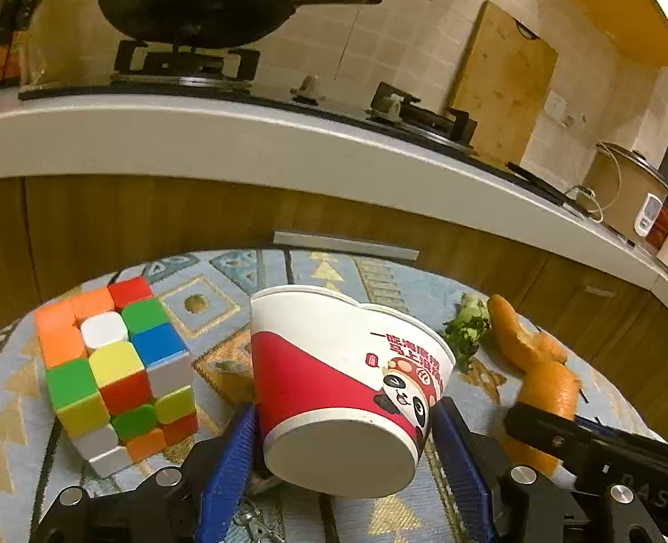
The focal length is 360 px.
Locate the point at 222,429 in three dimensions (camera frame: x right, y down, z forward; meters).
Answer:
(-0.053, 0.072, 0.148)

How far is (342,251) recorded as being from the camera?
0.32 metres

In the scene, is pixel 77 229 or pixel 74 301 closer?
pixel 74 301

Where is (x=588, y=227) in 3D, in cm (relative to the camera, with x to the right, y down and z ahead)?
(35.2, -7.4, 40.2)

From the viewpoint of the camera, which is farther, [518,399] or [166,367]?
[518,399]

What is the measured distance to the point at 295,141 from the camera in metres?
0.25

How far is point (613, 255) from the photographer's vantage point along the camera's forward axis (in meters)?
0.44

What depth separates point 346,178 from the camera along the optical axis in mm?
275

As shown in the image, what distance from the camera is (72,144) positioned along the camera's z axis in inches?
7.60

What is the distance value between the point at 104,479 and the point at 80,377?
56 millimetres

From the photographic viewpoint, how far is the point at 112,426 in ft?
0.34

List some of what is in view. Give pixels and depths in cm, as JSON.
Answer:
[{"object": "cube", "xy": [115, 370], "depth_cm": 9.9}, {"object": "cup", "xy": [343, 393], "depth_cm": 9.3}]

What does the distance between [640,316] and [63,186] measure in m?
1.00

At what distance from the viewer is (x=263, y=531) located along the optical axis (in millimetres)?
112

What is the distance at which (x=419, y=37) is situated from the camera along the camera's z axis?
730mm

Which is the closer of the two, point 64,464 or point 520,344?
point 64,464

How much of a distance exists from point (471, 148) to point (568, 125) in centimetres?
75.0

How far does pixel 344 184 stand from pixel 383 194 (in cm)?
3.6
